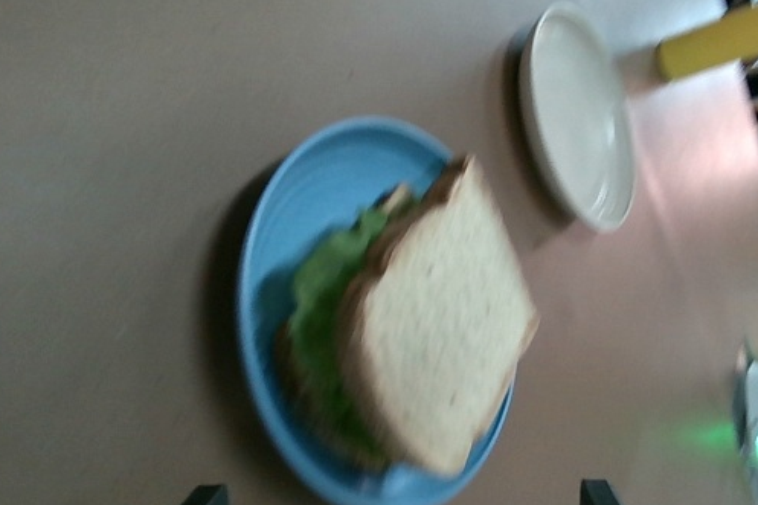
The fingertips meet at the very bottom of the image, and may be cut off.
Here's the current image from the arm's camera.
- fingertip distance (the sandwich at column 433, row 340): 0.10m
